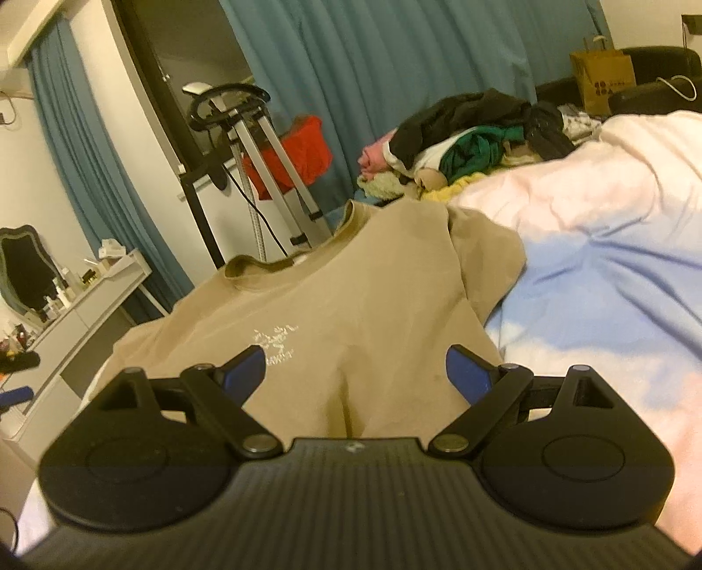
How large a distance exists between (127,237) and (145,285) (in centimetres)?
28.2

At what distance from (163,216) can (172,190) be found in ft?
0.534

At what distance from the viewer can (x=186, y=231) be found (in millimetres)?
1576

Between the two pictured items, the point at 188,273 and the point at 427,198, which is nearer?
the point at 427,198

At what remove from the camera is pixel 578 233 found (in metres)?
0.263

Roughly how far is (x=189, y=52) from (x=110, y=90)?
0.496 m

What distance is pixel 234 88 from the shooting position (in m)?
0.878

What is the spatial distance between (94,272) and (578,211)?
5.952 feet

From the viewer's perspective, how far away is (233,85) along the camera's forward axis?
0.876 meters

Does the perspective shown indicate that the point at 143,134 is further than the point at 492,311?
Yes

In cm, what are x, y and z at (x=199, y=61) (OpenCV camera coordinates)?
(-82.2, -110.7, 129.8)

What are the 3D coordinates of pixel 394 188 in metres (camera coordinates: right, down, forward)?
(0.131, -0.292, 1.099)

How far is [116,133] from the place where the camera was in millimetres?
1299

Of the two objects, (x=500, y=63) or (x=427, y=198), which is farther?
(x=500, y=63)

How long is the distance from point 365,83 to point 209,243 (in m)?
0.889

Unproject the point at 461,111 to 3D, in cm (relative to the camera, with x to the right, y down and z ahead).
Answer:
(32.5, -49.6, 88.0)

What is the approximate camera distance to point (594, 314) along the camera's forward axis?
7.43 inches

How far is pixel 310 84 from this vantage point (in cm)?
117.3

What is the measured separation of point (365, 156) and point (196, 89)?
645 mm

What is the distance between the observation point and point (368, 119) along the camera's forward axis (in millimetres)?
1263

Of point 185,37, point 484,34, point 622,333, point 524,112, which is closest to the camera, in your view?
point 622,333

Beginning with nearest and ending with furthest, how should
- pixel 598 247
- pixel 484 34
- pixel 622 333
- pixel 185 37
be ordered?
pixel 622 333 < pixel 598 247 < pixel 484 34 < pixel 185 37

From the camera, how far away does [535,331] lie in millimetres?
206
